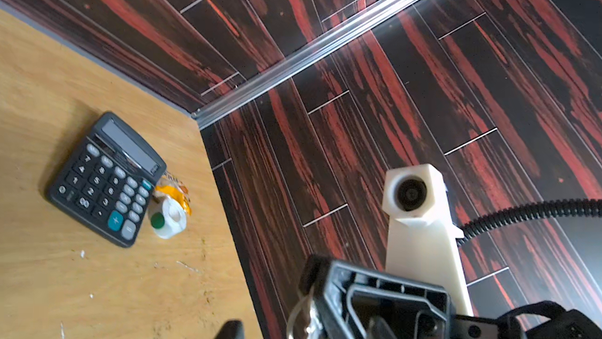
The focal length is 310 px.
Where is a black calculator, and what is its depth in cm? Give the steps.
Pixel: (102, 185)
Edge pixels: (84, 224), (142, 138)
Size in pixels = sqrt((142 - 84)^2 + (224 - 138)^2) = 104 px
Real size: about 14.2 cm
Distance = focal length * real size / size in pixels = 310 * 14.2 / 104 = 42.3 cm
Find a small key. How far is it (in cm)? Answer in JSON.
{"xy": [313, 331], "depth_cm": 10.9}
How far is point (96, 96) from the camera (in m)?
0.488
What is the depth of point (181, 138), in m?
0.676
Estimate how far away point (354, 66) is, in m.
0.759
